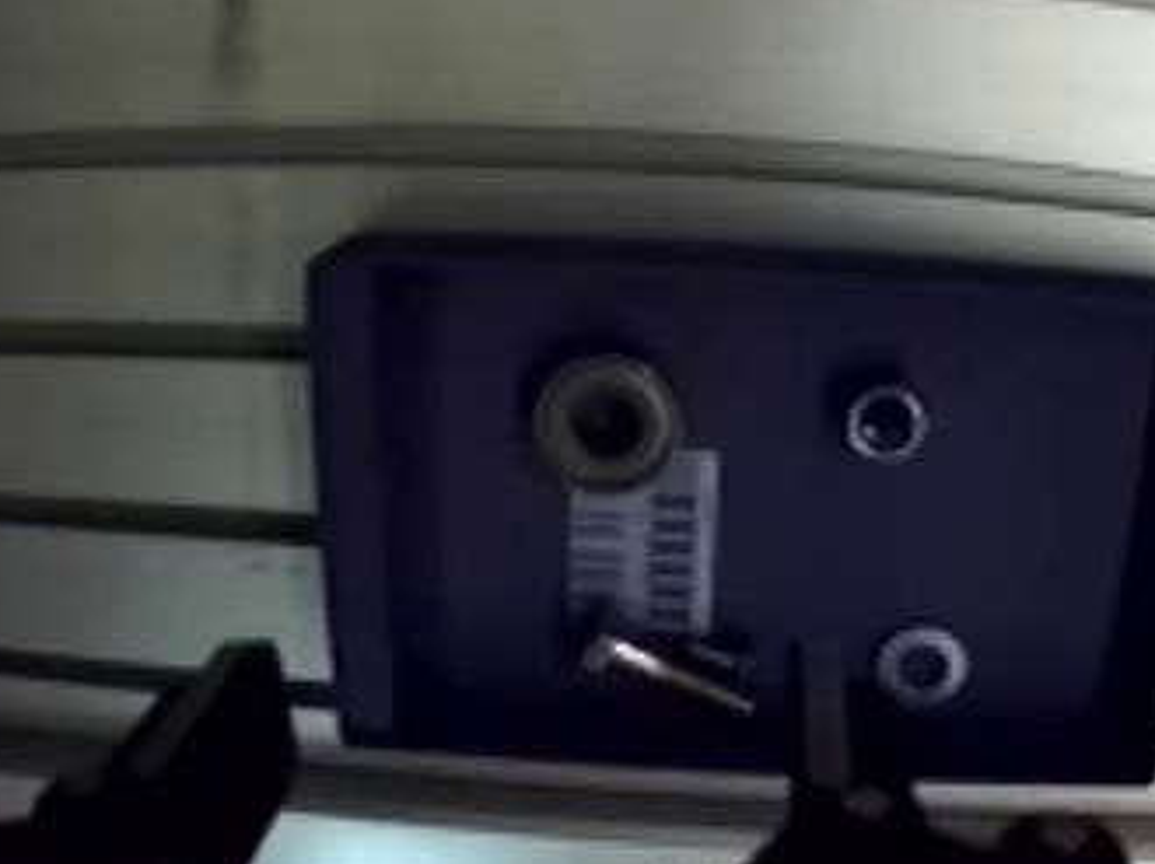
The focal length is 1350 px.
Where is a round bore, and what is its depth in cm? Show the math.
Position in the image: (607, 421)
Endpoints: (533, 425), (680, 425)
Span in the image = 680 - 533 = 147 px
Real span ~ 3.4 cm
Distance = focal length * real span / span in the image = 1350 * 3.4 / 147 = 31.2 cm
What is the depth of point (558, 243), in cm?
29.5
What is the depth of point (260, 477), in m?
0.330
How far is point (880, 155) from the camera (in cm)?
30.3
